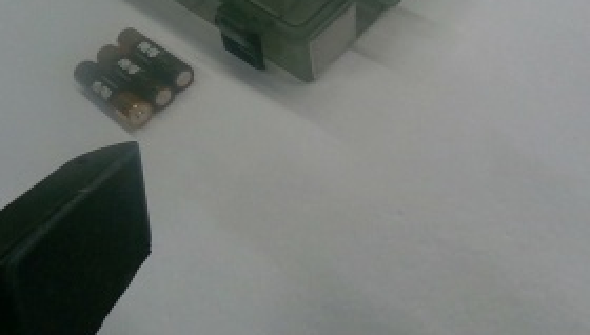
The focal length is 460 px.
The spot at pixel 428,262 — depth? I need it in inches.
roughly 7.2 in
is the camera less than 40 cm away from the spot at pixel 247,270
yes
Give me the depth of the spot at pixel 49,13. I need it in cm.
roughly 29.1 cm
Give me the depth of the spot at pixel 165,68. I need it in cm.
roughly 23.6 cm
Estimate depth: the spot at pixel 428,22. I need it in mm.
roughly 246 mm
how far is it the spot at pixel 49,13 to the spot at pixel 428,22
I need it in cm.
roughly 23.3 cm
